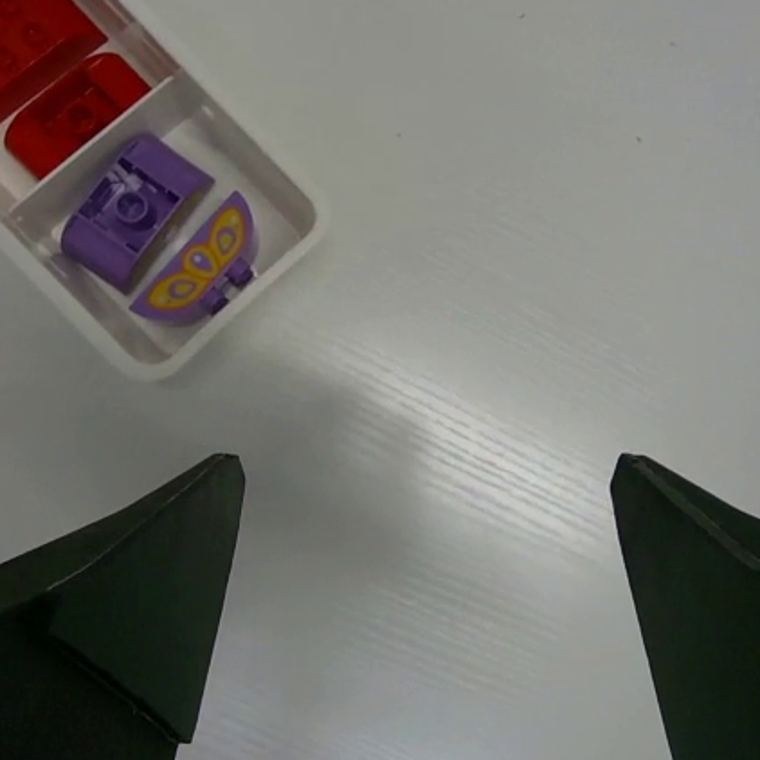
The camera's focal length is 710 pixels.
Query: Give the horizontal offset in the image from the fingertips to the small red lego at [8, 49].
(1) right: 169 mm
(2) left: 169 mm
Result: 2
Query: The white tray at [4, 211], relative to the gripper: left side or right side?
(1) right
(2) left
Result: 2
Query: Would the white tray remain out ahead of the end effector after it moves 200 mm forward?
(1) No
(2) Yes
Result: 1
Query: Looking down the gripper's axis, how far ahead of the tips is the small red lego at [8, 49]?
(1) 201 mm
(2) 101 mm
Result: 1
